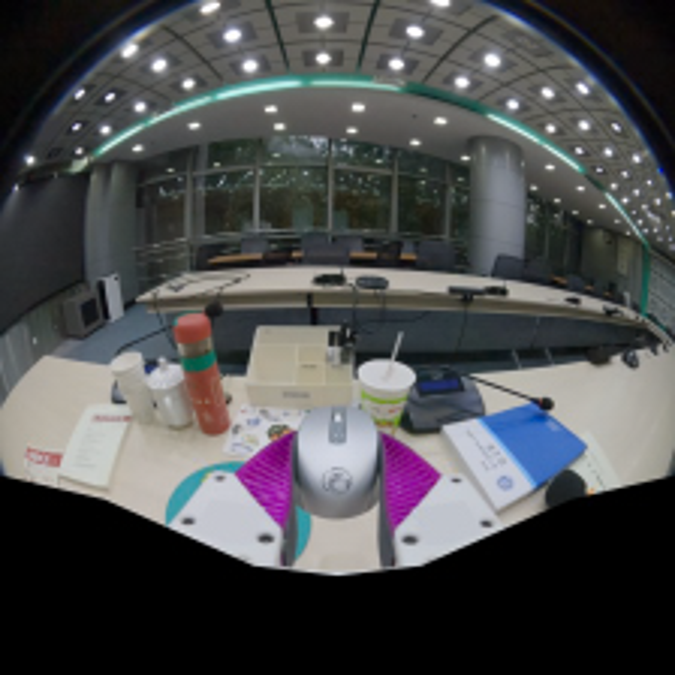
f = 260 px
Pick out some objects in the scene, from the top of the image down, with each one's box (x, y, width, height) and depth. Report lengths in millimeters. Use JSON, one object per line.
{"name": "black conference microphone", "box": [449, 286, 60, 15], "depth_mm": 1556}
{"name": "black conference microphone", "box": [205, 301, 18, 21], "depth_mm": 471}
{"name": "red thermos bottle", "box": [175, 313, 57, 121], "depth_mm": 366}
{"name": "beige storage box", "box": [247, 325, 109, 85], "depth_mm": 557}
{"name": "paper cup with straw", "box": [359, 334, 57, 100], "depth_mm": 387}
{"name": "white lidded mug", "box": [108, 353, 49, 72], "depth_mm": 374}
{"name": "white bottle", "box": [148, 359, 45, 69], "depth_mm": 400}
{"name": "blue and white book", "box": [443, 404, 145, 108], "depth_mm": 357}
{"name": "sticker sheet", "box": [226, 404, 81, 54], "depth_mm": 464}
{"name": "teal round mat", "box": [166, 461, 144, 96], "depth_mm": 328}

